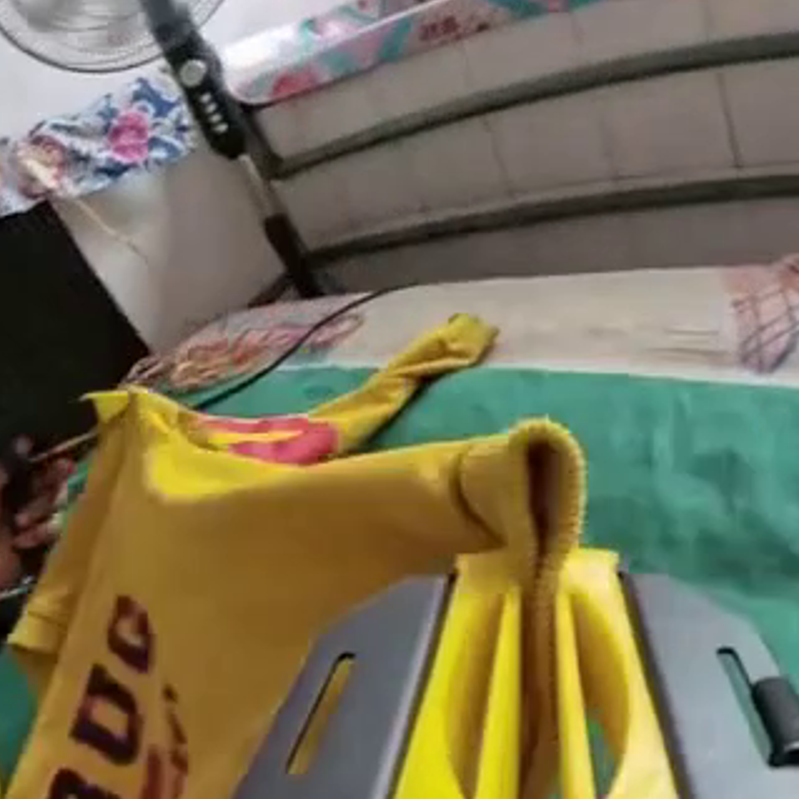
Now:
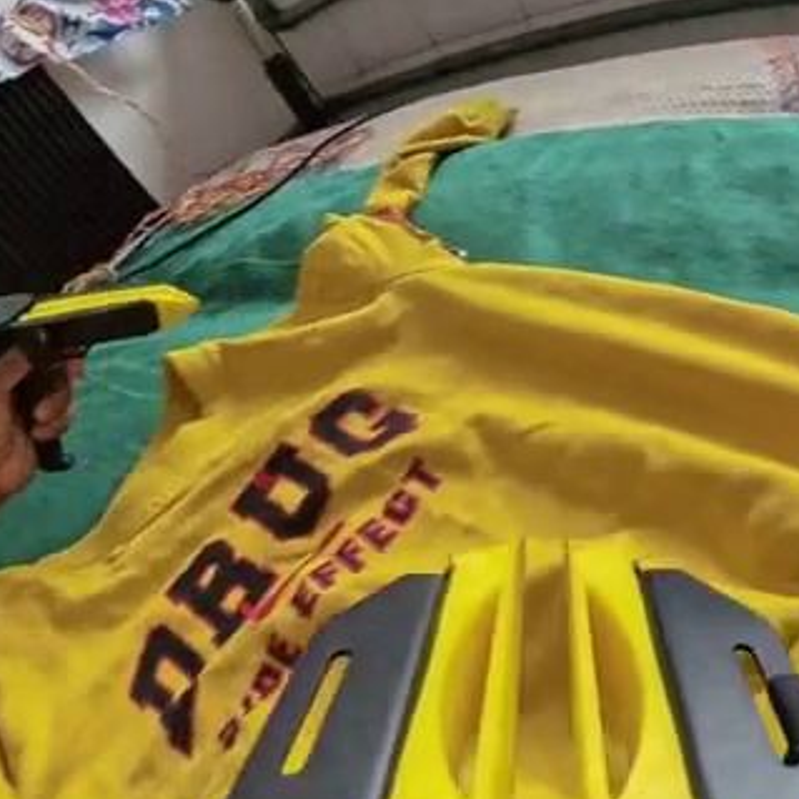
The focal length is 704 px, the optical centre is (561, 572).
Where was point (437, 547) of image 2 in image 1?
out of view
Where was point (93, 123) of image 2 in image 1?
[95, 266]
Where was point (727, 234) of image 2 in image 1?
[678, 520]
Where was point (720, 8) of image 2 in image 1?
[693, 198]
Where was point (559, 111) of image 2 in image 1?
[537, 337]
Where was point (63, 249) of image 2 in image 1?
[59, 393]
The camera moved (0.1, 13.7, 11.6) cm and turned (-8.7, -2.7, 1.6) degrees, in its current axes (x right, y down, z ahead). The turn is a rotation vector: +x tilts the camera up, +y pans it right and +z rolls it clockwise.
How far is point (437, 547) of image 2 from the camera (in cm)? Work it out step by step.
Same point in image 1: out of view, so can't triangulate
Estimated depth ≈ 50.2 cm
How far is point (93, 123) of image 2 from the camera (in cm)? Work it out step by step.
Same point in image 1: (95, 266)
Lens distortion: too large to triangulate
Estimated depth ≈ 147.3 cm
